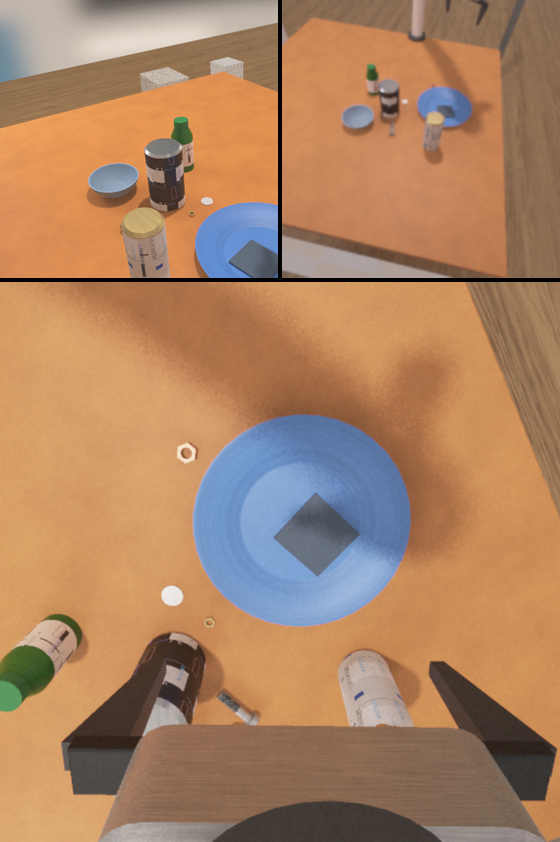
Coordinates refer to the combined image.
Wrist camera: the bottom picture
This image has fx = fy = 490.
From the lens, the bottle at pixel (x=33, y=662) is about four hundred twenty millimetres away.
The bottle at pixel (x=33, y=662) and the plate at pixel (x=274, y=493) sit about two hundred sixty-one millimetres from each other.
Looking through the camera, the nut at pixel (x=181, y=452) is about four hundred forty-four millimetres away.
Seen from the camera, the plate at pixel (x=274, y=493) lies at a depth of four hundred fifty-nine millimetres.
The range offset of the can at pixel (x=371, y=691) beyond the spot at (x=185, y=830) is three hundred fifty-five millimetres.
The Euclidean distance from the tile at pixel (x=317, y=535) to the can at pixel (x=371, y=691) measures one hundred fifty-one millimetres.
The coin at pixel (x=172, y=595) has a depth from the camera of four hundred ninety-two millimetres.
